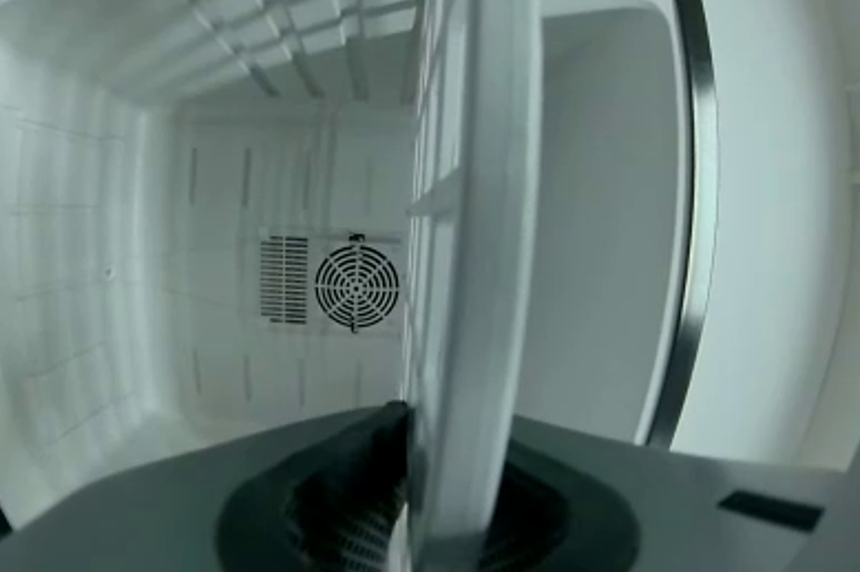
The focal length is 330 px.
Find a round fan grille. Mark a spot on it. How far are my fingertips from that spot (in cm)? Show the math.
Where the fingertips would meet: pixel (433, 392), depth ≈ 11.0 cm
Round fan grille: pixel (357, 281), depth ≈ 32.3 cm
Forward = object depth - fingertip depth = 32.3 - 11.0 = 21.3 cm
Right of the fingertips ≈ -6.0 cm
Down from the fingertips ≈ -1.2 cm
Straight-line distance = √(forward² + right² + down²) = √(21.3² + (-6.0)² + (-1.2)²) = 22.2 cm
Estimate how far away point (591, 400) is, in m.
0.169
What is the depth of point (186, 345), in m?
0.325
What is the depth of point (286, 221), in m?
0.322
